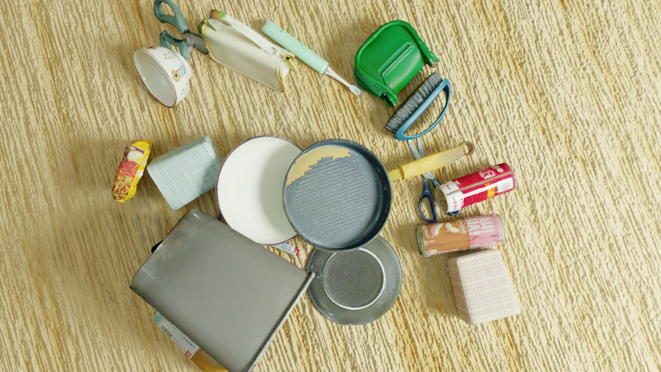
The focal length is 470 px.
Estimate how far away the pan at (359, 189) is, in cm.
83.6
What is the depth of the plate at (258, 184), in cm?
83.8
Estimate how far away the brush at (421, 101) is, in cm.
85.8
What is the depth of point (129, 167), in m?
0.813
